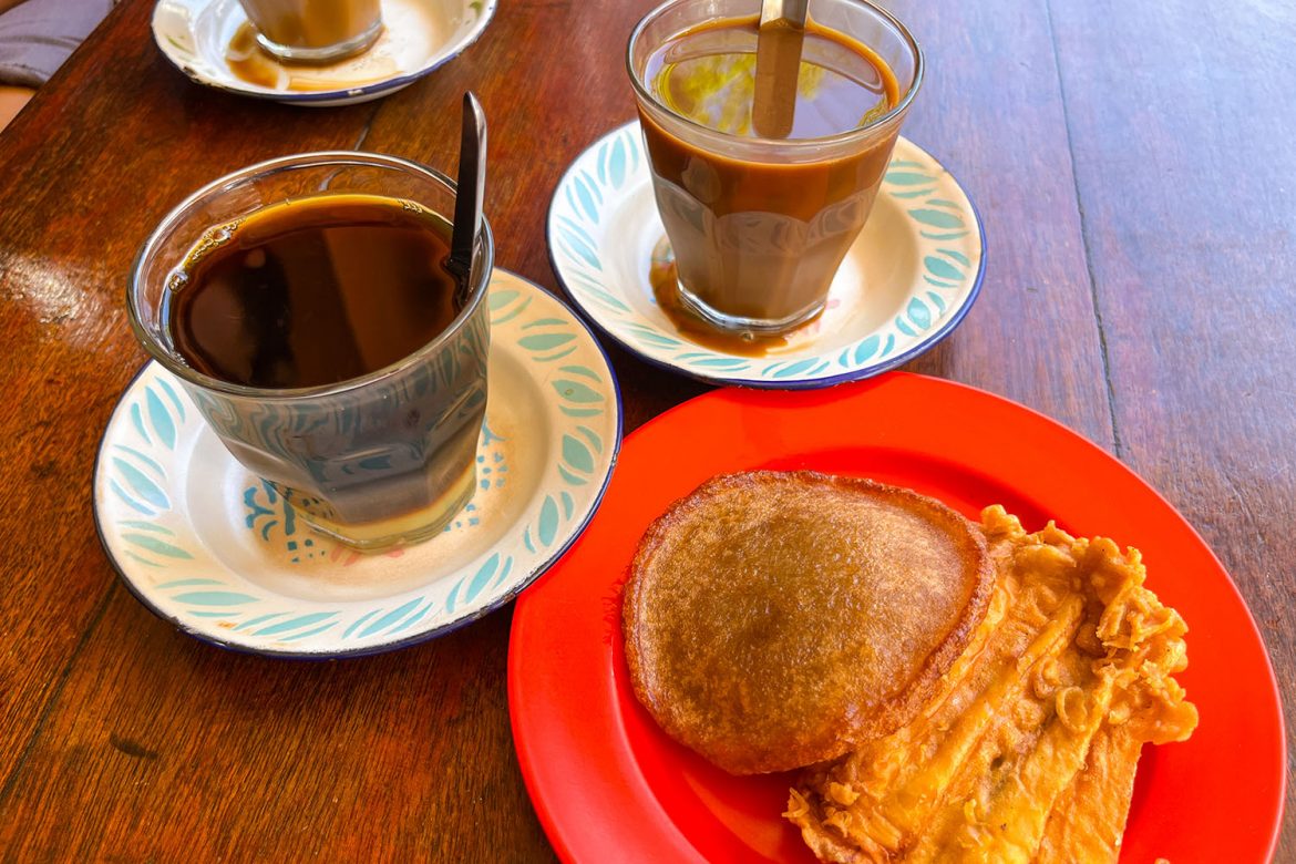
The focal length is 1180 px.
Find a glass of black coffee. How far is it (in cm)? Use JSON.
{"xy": [329, 335], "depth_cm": 28.3}
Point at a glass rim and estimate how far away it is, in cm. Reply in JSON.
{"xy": [315, 389], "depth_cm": 25.3}
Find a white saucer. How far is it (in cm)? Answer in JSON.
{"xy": [320, 580], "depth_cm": 29.6}
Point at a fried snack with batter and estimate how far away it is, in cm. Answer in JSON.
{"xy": [798, 614], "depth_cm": 27.6}
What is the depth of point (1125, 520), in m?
0.302
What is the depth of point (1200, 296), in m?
0.377
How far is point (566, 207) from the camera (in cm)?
37.7
